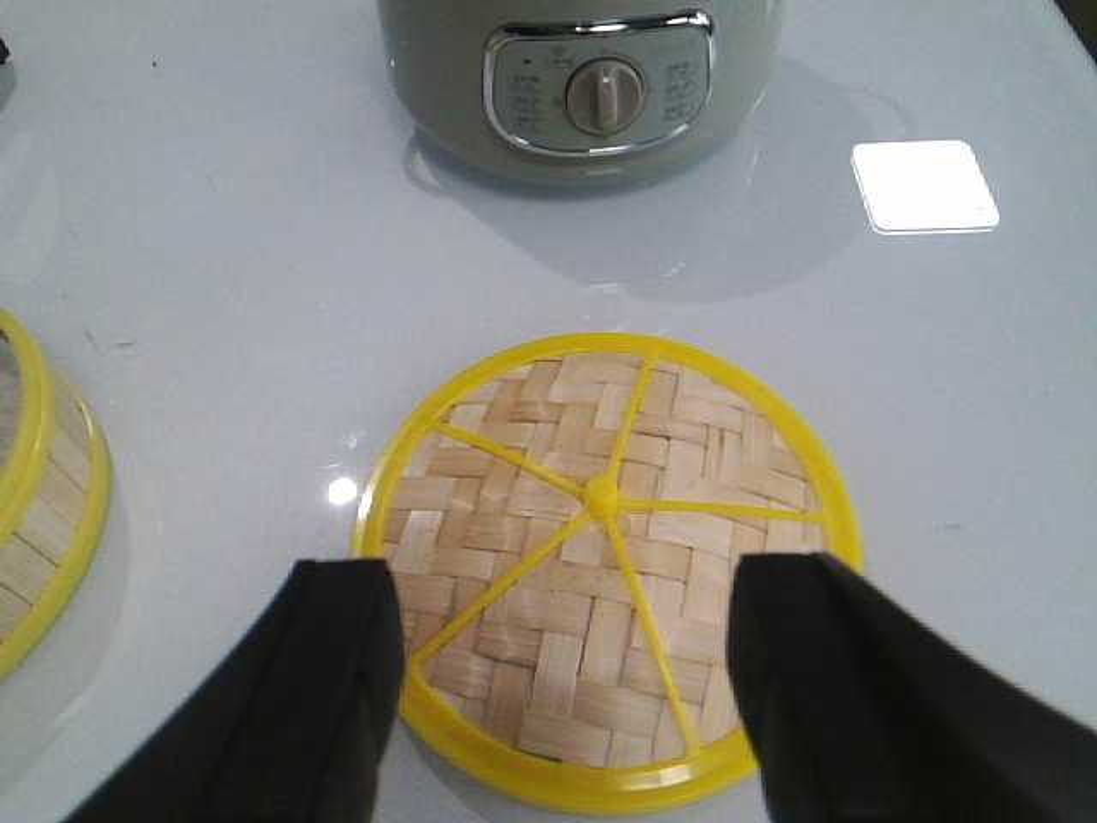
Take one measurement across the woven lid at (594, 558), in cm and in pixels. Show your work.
Actual size ≈ 21.9 cm
Endpoints: (480, 778), (702, 352)
Size in pixels = √((702 - 480)² + (778 - 352)²) = 480 px
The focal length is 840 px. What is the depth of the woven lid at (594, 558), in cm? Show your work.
Distance = focal length × actual size / size in pixels = 840 × 21.9 / 480 = 38.3 cm
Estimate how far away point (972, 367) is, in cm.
43.8
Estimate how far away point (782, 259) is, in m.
0.487
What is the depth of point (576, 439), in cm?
37.9
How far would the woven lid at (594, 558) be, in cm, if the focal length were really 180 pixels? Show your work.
Distance = focal length × actual size / size in pixels = 180 × 21.9 / 480 = 8.2 cm
